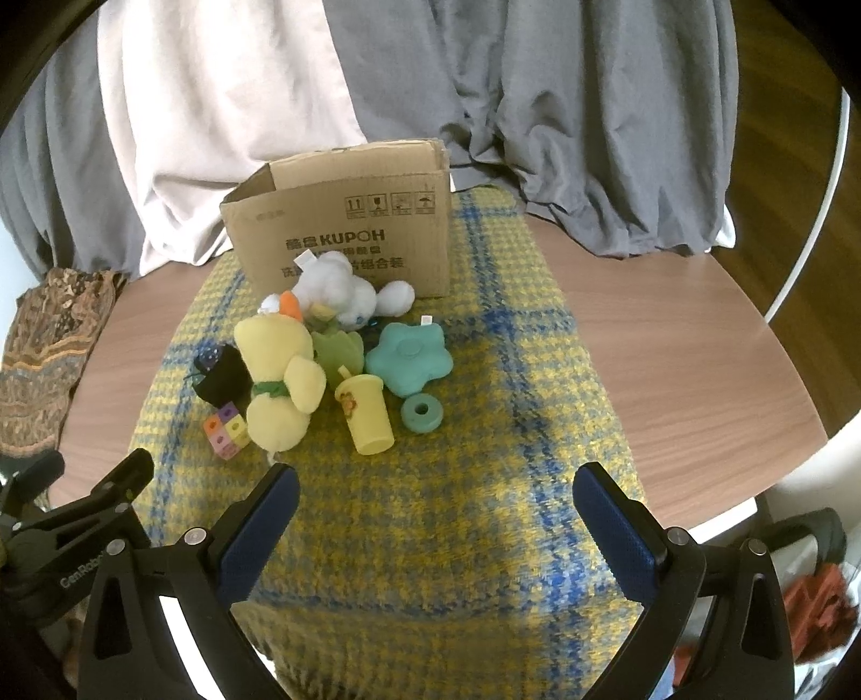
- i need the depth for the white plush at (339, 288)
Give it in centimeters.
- Around 27.4 centimeters
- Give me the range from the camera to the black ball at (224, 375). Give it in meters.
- Around 0.261 meters
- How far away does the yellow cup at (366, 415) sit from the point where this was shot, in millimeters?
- Around 250 millimeters
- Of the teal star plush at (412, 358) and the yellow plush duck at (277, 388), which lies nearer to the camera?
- The yellow plush duck
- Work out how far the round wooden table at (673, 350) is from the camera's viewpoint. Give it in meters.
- Around 0.331 meters
